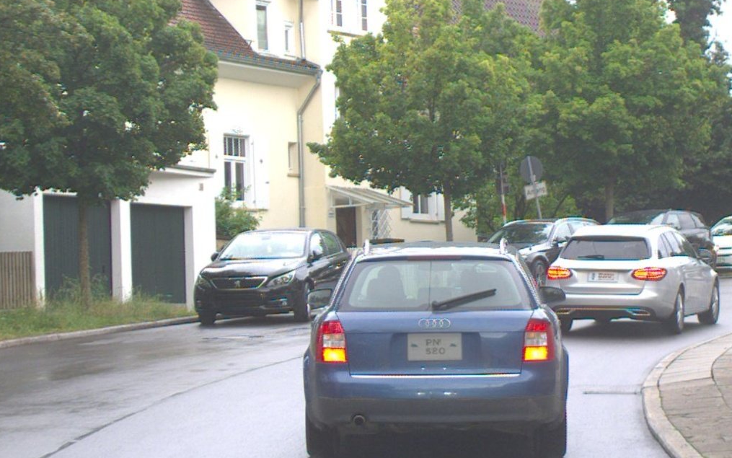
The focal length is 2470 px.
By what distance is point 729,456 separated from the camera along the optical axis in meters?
16.2

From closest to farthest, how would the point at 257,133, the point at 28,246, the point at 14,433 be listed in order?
the point at 14,433 < the point at 28,246 < the point at 257,133

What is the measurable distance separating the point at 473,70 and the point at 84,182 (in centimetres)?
1510

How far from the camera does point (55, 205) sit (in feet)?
144

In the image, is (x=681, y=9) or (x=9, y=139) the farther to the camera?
(x=681, y=9)

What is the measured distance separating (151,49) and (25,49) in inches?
183

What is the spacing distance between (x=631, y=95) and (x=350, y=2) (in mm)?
7096

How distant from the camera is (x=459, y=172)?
51163 millimetres

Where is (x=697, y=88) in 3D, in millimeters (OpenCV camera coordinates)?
(7594, -3205, 56883)

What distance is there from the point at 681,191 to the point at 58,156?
32755mm

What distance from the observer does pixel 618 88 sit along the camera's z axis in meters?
56.6

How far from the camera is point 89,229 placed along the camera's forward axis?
1801 inches

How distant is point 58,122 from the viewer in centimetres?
3418

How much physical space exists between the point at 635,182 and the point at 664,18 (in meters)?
3.87

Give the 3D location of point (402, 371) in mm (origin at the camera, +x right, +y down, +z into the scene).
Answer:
(221, 870, 15219)

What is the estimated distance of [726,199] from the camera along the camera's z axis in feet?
227

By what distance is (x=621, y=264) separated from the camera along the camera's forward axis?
32286mm

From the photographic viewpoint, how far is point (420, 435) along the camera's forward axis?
15.2m

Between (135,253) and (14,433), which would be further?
(135,253)

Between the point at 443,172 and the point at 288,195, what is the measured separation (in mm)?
6187

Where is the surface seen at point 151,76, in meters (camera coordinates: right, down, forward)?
(-3.20, -2.26, 36.86)

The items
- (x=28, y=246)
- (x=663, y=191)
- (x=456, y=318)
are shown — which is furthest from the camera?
(x=663, y=191)

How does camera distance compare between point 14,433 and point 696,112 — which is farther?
point 696,112
